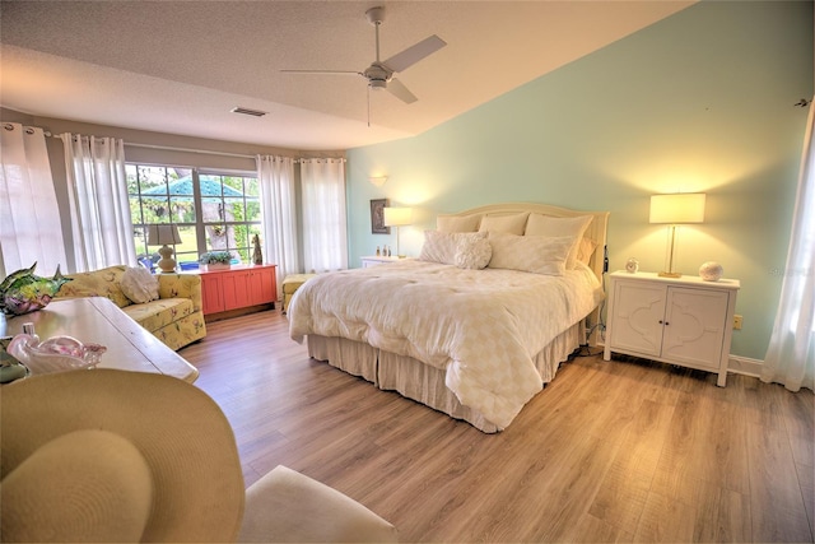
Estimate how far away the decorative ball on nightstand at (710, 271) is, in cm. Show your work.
Endpoints: (698, 271), (723, 271)
Physical size ≈ 18.3 cm
Size in pixels = 723 - 698 = 25 px
Focal length ≈ 370 px
Distance = focal length * physical size / size in pixels = 370 * 18.3 / 25 = 270.8 cm
